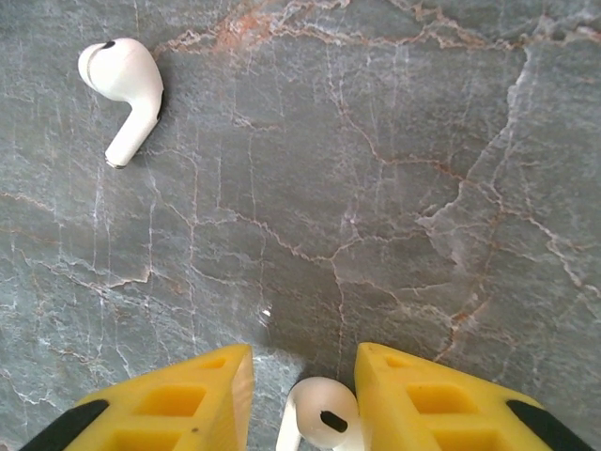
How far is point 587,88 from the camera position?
0.222 ft

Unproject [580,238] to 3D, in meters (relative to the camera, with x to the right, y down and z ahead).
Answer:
(0.055, 0.003, 0.072)

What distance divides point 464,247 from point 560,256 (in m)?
0.018

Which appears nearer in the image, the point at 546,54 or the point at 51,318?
the point at 546,54

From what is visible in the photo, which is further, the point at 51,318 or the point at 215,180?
the point at 51,318

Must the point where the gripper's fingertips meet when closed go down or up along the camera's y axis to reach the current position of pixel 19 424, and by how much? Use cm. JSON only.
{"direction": "down", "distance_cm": 4.7}

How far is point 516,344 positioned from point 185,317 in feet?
0.287

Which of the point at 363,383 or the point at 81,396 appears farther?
the point at 81,396

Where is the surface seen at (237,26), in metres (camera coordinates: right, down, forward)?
(-0.016, -0.047, 0.088)

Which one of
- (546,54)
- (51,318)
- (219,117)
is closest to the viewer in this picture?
(546,54)

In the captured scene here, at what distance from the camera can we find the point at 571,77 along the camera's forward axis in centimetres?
6.8

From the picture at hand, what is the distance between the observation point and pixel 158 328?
0.374 ft

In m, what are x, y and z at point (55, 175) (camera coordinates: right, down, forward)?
(-0.080, -0.015, 0.116)

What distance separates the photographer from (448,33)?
0.073m

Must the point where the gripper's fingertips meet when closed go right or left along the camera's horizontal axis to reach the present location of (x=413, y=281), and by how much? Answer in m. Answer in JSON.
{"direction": "right", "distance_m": 0.025}

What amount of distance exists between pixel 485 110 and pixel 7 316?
0.567 ft

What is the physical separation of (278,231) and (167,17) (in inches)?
2.43

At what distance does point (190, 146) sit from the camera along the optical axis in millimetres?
98

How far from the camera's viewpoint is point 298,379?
10.0cm

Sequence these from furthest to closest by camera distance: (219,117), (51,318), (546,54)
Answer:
(51,318) → (219,117) → (546,54)

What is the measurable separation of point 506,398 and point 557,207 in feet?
0.125

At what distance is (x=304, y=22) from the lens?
82 mm

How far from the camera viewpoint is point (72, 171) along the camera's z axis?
114 mm

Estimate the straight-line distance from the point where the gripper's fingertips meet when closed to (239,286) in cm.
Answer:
2.6

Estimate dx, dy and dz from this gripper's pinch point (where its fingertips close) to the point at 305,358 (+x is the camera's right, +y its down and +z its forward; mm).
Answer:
(0, 1, 5)

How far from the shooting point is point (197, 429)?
56 mm
